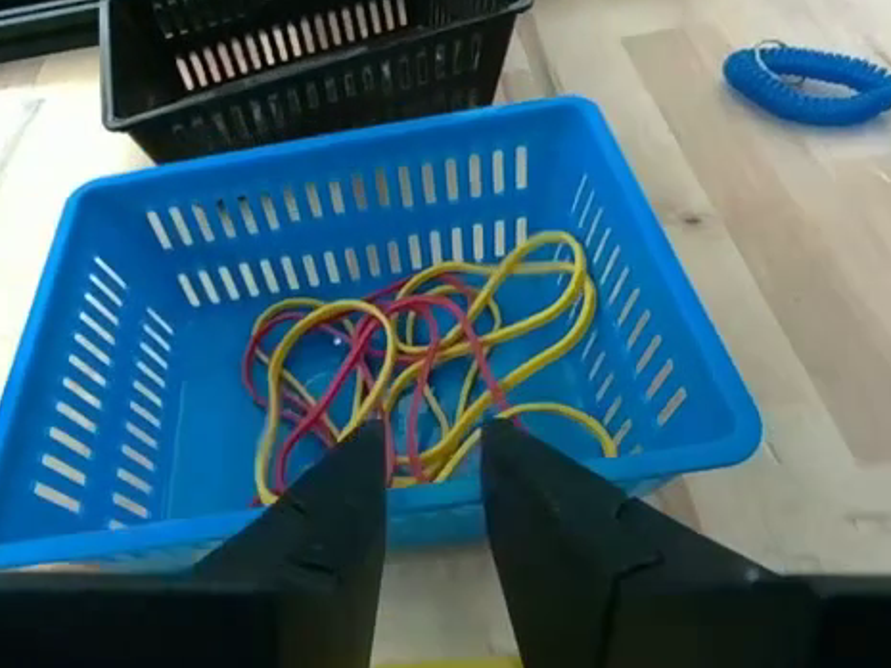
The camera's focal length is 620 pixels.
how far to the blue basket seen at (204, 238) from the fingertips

12.0 cm

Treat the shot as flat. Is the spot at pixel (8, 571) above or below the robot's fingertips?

below

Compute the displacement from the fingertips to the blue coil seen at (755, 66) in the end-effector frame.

right by 14.0 cm / up by 7.2 cm / forward by 17.4 cm

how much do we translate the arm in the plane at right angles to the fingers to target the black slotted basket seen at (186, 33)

left by 10.1 cm / up by 8.9 cm

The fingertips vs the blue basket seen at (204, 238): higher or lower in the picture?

lower

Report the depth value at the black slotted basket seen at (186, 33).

28.7 cm

